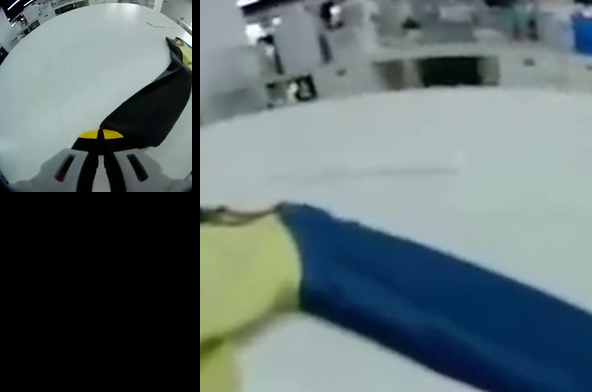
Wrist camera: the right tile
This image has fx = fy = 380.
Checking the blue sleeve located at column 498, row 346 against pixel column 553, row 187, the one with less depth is the blue sleeve located at column 498, row 346.
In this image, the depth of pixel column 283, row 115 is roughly 104 centimeters.
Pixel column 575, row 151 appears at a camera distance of 55 centimeters.
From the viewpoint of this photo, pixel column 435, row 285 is 30 centimeters away.
